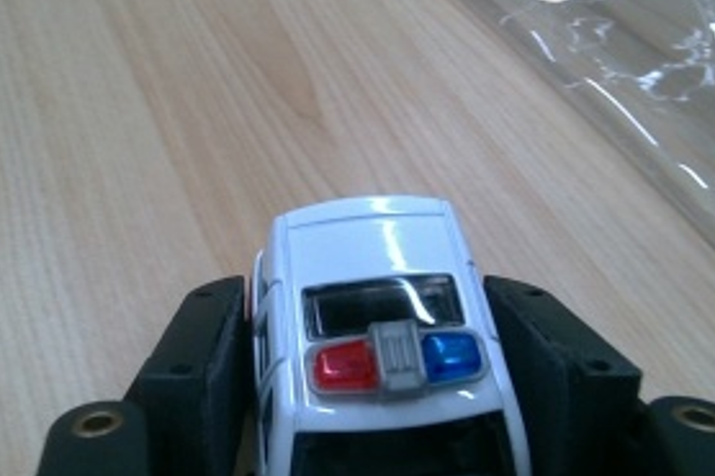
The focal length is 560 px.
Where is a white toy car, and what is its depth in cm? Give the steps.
Pixel: (392, 466)
Endpoints: (258, 397), (512, 390)
Apparent size = √((512 − 258)² + (397 − 390)²) = 254 px
Actual size ≈ 3.5 cm
Distance from the camera = focal length × actual size / apparent size = 560 × 3.5 / 254 = 7.7 cm
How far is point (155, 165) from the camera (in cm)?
14.6
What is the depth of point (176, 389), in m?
0.069
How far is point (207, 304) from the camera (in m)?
0.089
